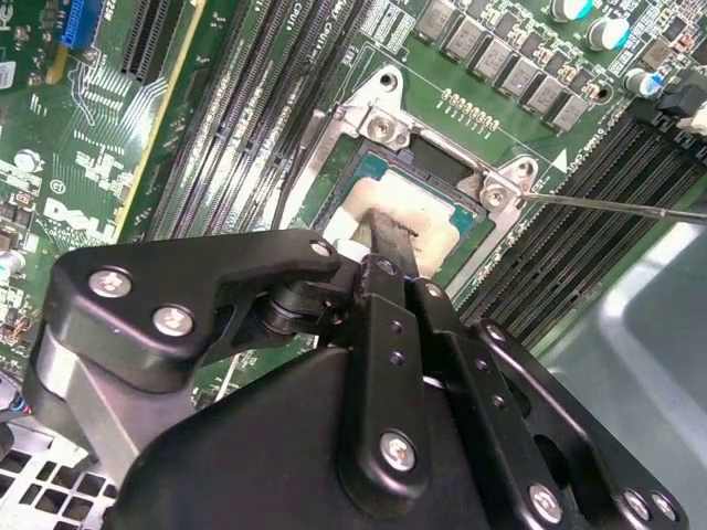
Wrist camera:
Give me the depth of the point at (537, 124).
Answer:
145 mm
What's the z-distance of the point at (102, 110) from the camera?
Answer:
142 mm
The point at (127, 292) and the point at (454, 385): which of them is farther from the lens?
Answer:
The point at (454, 385)
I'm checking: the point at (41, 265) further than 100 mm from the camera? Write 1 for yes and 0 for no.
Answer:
1
